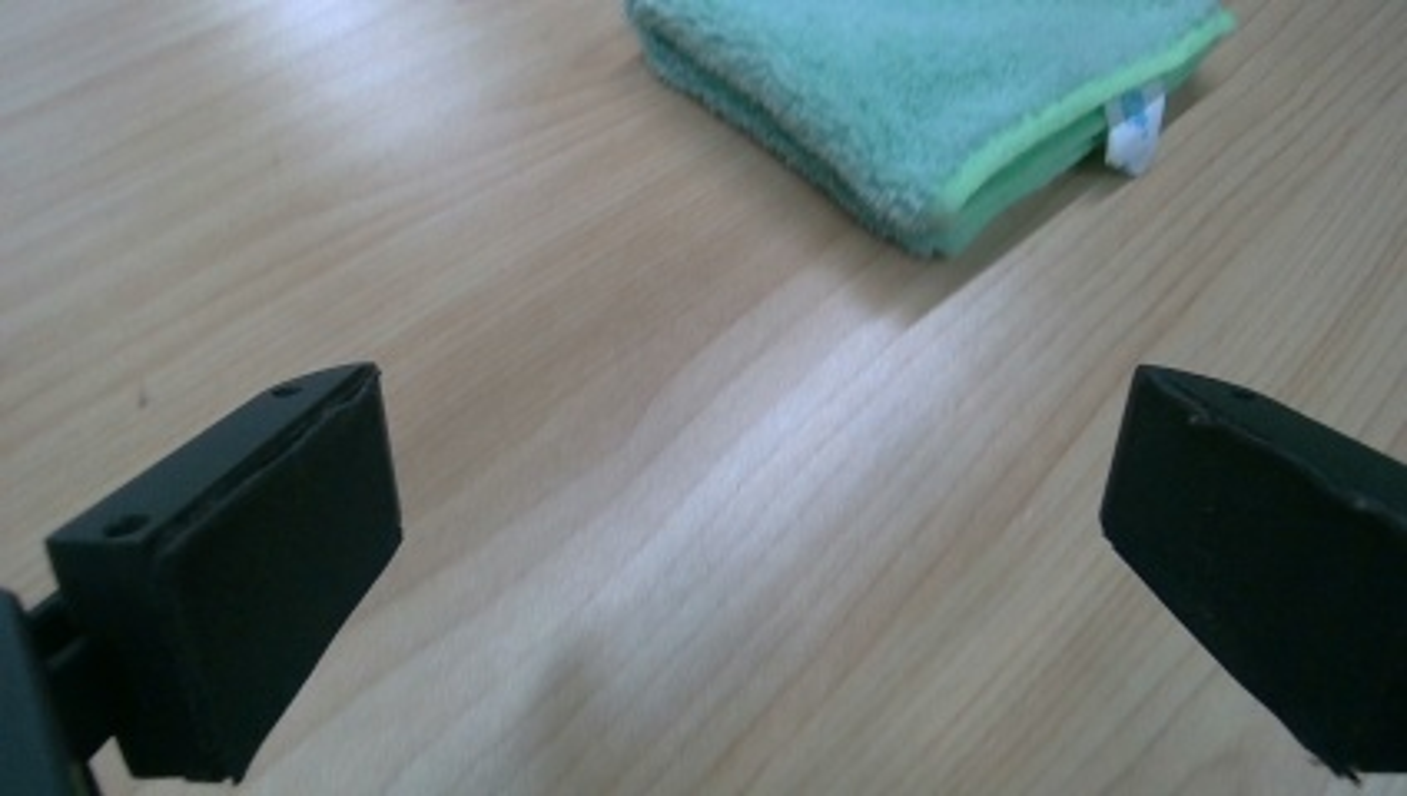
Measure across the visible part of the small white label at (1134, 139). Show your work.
True span ≈ 2.1 cm
Opposite edges: (1134, 91), (1134, 174)
Span in pixels = 174 - 91 = 83 px
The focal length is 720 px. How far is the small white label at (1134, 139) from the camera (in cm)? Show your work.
Depth = focal length · true span / span in pixels = 720 · 2.1 / 83 = 18.2 cm
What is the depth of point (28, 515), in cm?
15.7
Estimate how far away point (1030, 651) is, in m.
0.139
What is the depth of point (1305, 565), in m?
0.066
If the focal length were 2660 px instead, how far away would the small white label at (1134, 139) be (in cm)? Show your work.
Depth = focal length · true span / span in pixels = 2660 · 2.1 / 83 = 67.3 cm
